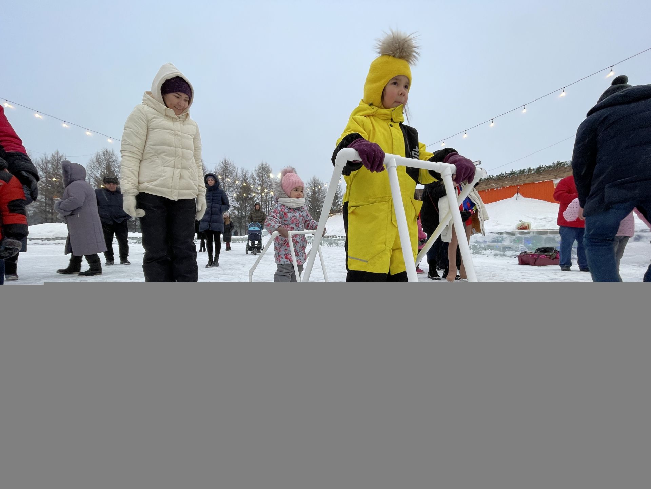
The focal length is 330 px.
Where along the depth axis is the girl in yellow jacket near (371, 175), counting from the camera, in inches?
Looking through the camera, the girl in yellow jacket near (371, 175) is about 59.5 inches away.
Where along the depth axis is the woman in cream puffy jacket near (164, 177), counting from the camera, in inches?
Looking through the camera, the woman in cream puffy jacket near (164, 177) is about 72.9 inches away.
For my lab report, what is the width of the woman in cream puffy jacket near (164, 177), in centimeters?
The breadth of the woman in cream puffy jacket near (164, 177) is about 46.4 centimeters.
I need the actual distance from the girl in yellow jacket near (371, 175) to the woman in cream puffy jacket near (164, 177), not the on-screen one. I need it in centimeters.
The distance of the girl in yellow jacket near (371, 175) from the woman in cream puffy jacket near (164, 177) is about 115.8 centimeters.
